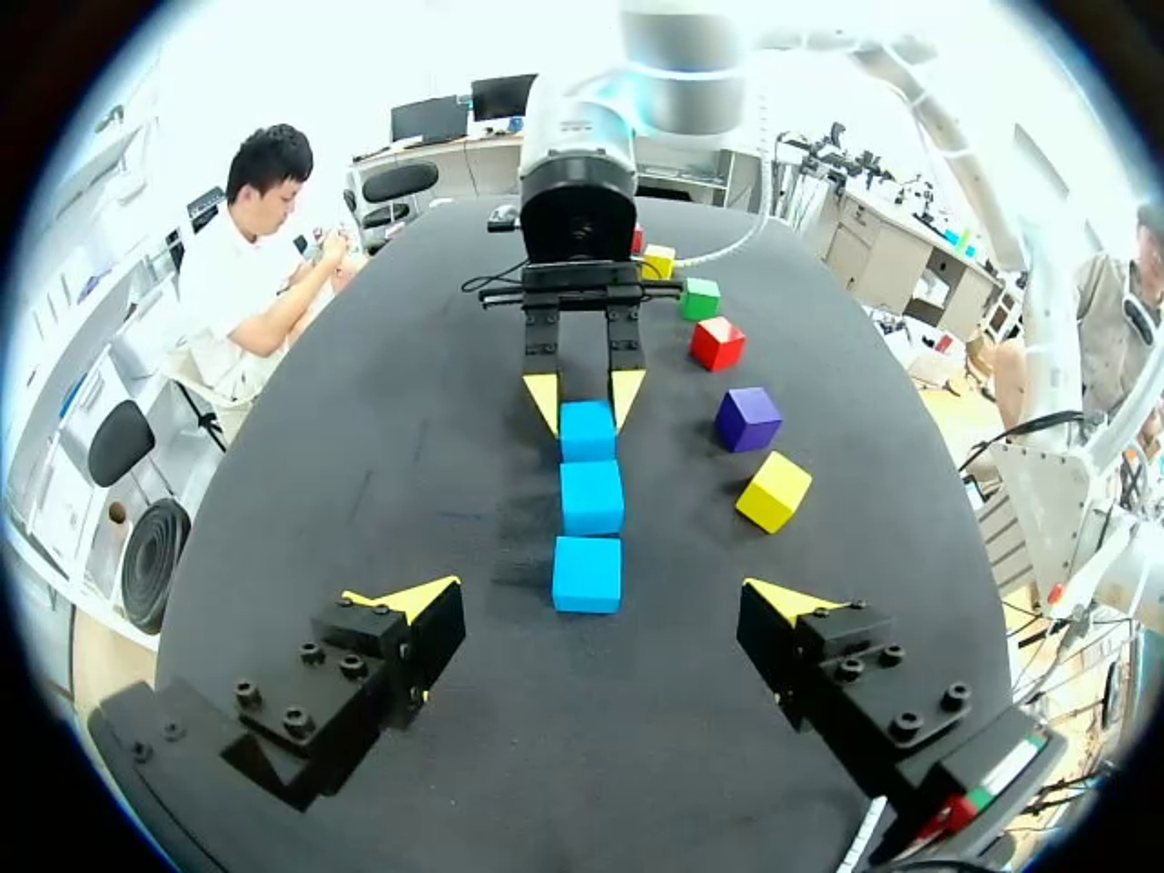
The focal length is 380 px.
For a 4 centimetres opening, is the blue cube at pixel column 588, row 564 narrow enough?
yes

How far back from the lens is the red cube at pixel column 717, row 344 (cm)? Just the number.
28.0

